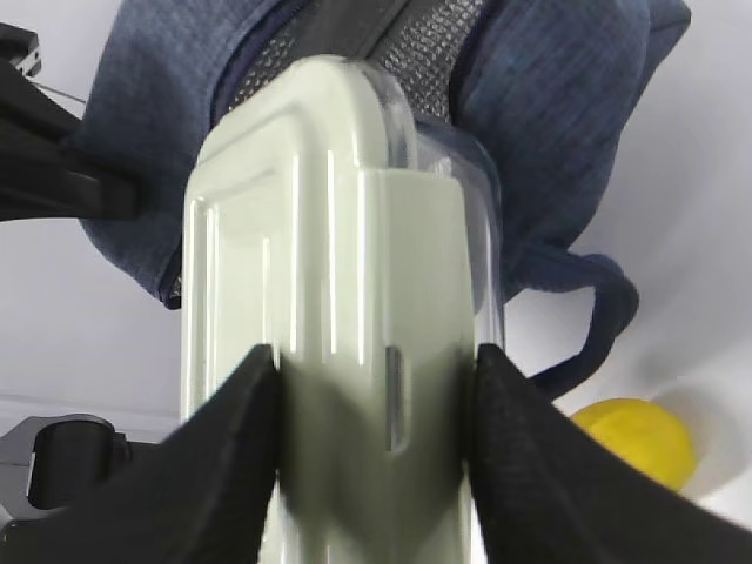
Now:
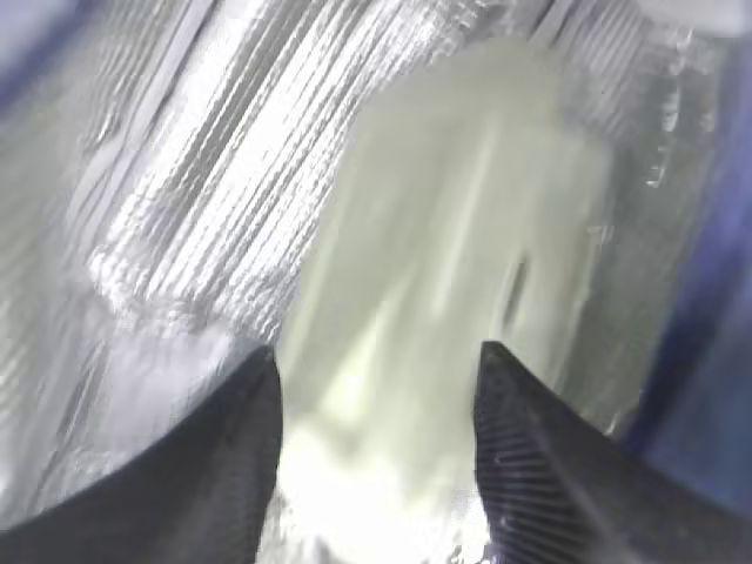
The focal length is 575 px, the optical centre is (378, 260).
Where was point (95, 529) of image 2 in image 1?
on the gripper
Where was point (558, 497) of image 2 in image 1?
on the gripper
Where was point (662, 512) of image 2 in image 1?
on the gripper
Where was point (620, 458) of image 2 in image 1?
on the gripper
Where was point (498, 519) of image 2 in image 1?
on the gripper
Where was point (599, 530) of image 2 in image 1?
on the gripper
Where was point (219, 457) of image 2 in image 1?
on the gripper
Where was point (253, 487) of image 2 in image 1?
on the gripper
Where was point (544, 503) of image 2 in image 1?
on the gripper
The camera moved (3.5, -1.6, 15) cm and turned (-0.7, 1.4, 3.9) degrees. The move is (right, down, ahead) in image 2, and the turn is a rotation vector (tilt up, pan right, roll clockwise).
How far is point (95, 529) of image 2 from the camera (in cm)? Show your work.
Match in image 1: it moves with the camera, so can't triangulate
Depth by eye ≈ 6.0 cm
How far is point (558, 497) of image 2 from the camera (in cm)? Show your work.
Match in image 1: it moves with the camera, so can't triangulate
Depth by eye ≈ 7.0 cm
